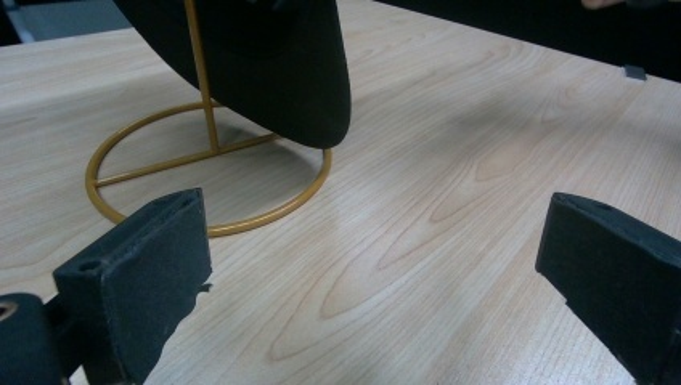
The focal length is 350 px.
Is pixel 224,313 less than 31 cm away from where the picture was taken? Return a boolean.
true
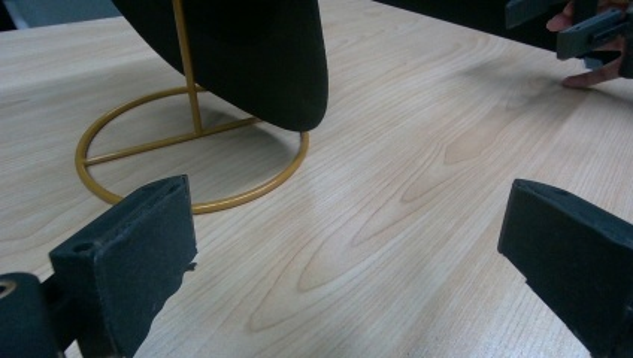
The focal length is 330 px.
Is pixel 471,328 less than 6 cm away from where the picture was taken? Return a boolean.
false
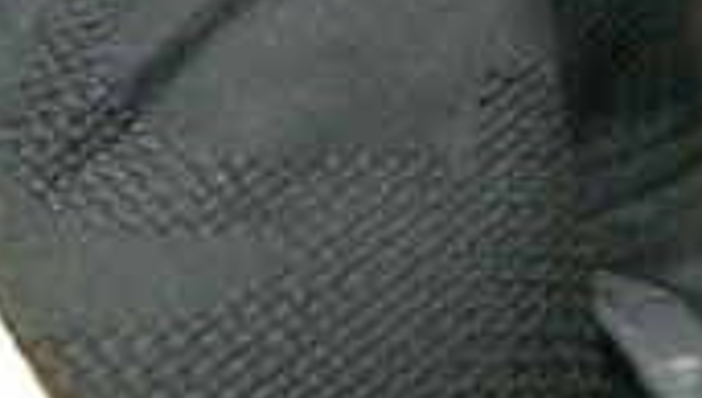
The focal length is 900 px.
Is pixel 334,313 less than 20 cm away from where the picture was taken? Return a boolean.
true
